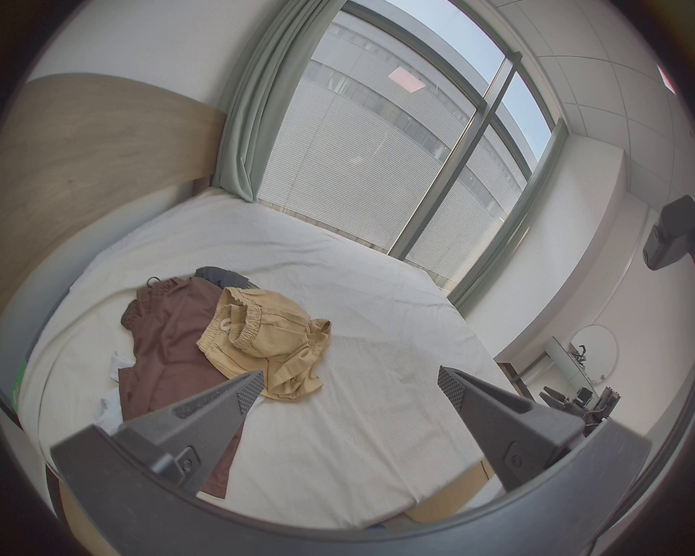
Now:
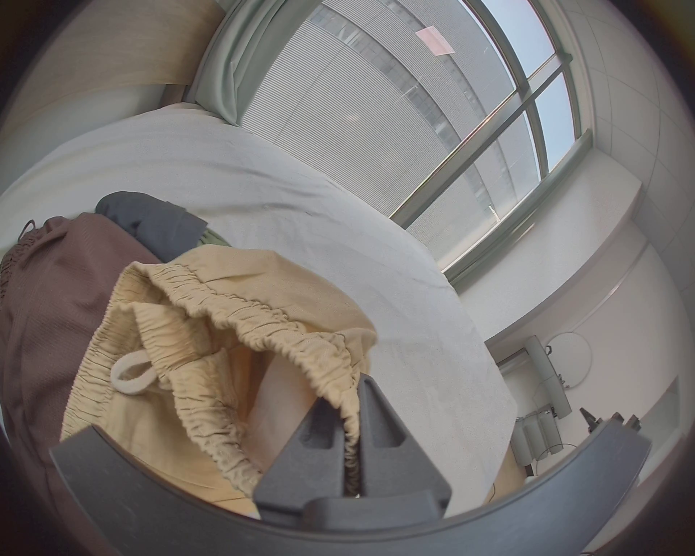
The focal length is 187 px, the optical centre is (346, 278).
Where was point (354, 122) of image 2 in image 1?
[341, 182]
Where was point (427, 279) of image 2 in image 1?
[415, 300]
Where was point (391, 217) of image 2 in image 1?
[390, 250]
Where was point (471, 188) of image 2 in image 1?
[456, 212]
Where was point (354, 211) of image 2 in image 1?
[347, 255]
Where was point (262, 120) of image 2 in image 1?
[272, 194]
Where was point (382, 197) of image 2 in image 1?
[377, 237]
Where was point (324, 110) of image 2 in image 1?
[316, 179]
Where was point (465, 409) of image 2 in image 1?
[432, 394]
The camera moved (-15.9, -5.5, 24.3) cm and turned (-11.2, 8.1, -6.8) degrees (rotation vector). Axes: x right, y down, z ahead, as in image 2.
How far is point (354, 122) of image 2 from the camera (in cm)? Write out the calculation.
Same point in image 1: (341, 182)
Lens distortion: too large to triangulate
Depth: about 91.1 cm
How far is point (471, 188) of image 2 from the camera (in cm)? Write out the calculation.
Same point in image 1: (456, 212)
Lens distortion: too large to triangulate
Depth: about 131.2 cm
